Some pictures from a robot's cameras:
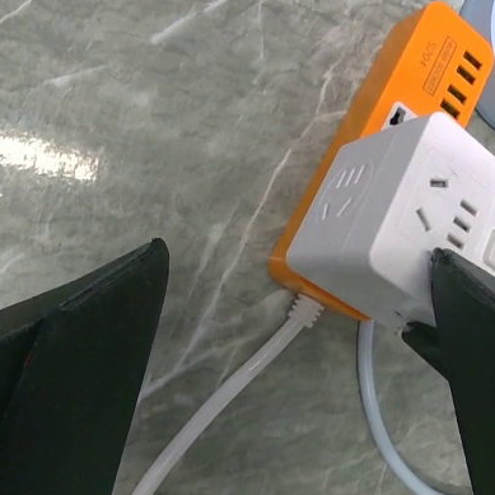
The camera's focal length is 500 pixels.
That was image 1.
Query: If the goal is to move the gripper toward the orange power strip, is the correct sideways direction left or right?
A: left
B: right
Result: B
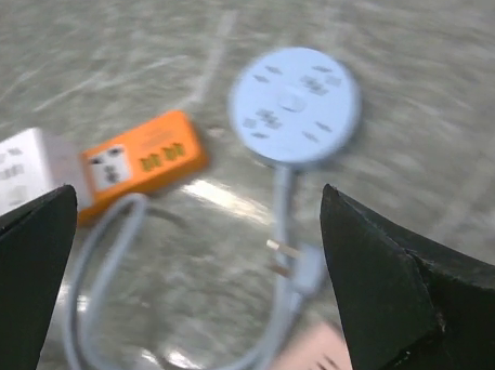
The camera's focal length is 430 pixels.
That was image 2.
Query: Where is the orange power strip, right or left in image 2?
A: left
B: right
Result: A
